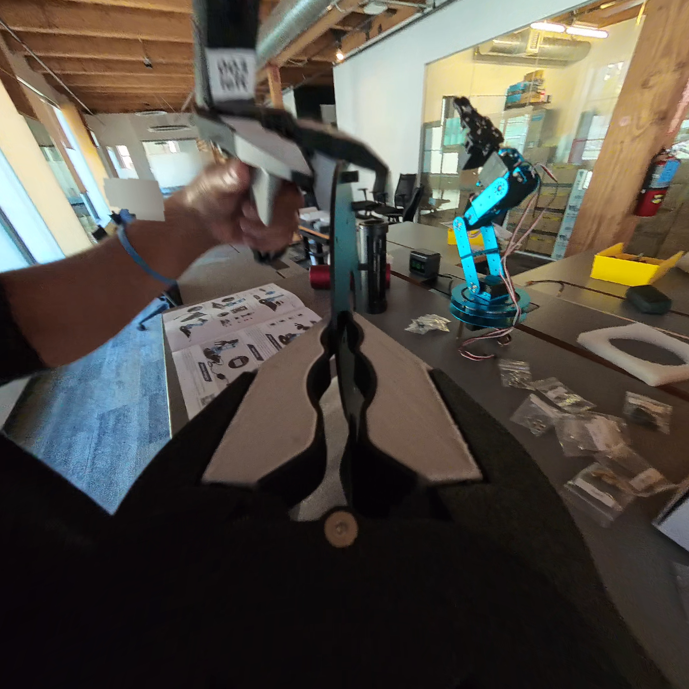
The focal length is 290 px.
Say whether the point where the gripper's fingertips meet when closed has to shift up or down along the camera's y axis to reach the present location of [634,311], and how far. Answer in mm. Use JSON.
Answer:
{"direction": "up", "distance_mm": 104}

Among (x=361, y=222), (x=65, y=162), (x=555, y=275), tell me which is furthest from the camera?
(x=65, y=162)

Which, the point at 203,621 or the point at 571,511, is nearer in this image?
the point at 203,621

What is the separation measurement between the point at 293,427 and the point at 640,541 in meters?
0.344

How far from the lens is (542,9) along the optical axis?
9.988 ft

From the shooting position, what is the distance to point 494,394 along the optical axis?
397mm

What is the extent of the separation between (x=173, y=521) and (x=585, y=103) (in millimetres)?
4857

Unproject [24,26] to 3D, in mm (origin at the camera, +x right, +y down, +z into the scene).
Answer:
(-3845, -3820, 3471)

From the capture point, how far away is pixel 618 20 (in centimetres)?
279.8

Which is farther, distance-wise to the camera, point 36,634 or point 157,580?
point 36,634

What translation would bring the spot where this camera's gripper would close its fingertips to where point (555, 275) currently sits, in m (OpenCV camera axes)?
(1.008, -0.316, 1.227)

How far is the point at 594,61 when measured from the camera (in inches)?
117.96

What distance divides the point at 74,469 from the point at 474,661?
230.3 cm

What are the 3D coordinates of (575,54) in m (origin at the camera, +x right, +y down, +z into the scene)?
(2.479, -3.106, 3.098)

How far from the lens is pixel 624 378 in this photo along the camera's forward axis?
0.405 m

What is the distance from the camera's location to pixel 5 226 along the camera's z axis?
128.13 inches

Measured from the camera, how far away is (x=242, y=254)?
2.578 metres

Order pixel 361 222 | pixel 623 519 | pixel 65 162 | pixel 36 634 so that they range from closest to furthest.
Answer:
pixel 36 634 → pixel 623 519 → pixel 361 222 → pixel 65 162

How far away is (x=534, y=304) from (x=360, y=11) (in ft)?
19.162

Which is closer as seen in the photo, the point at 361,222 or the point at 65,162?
the point at 361,222

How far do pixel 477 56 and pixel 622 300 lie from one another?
456.1 centimetres

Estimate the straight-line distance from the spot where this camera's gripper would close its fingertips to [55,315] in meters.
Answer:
0.296

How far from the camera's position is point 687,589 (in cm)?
21.6

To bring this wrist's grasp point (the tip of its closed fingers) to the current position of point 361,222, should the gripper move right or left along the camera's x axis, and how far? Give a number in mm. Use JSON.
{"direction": "right", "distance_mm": 35}

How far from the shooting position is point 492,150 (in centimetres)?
42.4

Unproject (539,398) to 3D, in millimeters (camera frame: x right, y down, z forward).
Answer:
(260, 72, 386)

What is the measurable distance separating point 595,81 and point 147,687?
488.2 cm
